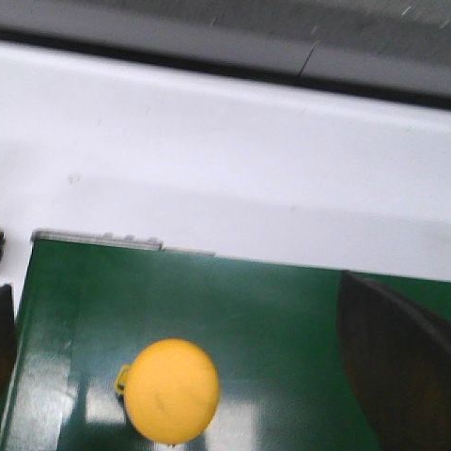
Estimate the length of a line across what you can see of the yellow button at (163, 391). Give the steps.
Actual size ≈ 3.5 cm
Edges: (124, 391), (218, 391)
Size in the image = 218 - 124 = 94 px
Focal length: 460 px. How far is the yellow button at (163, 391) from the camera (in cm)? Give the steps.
Depth = focal length × actual size / size in the image = 460 × 3.5 / 94 = 17.1 cm
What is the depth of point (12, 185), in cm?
35.7
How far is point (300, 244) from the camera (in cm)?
35.8
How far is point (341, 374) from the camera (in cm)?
25.8
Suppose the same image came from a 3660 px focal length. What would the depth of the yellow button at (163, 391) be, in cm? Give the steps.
Depth = focal length × actual size / size in the image = 3660 × 3.5 / 94 = 136.3 cm
